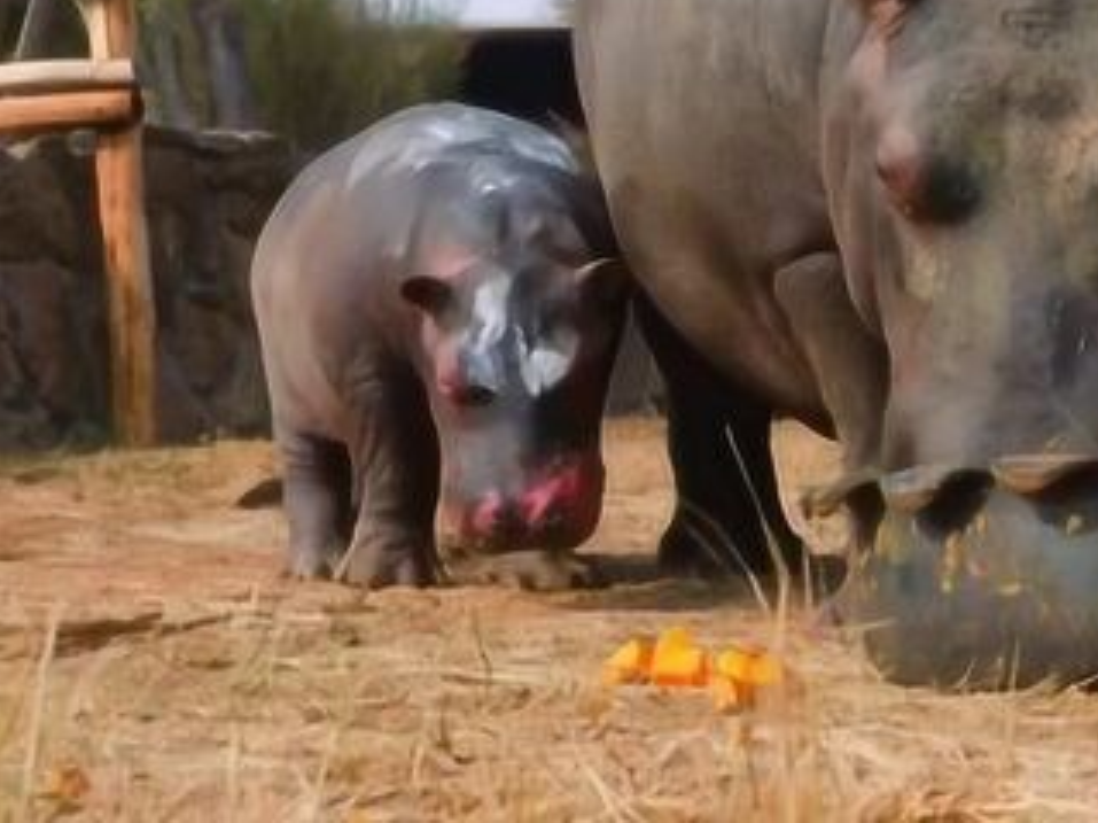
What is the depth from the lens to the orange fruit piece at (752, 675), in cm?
387.4
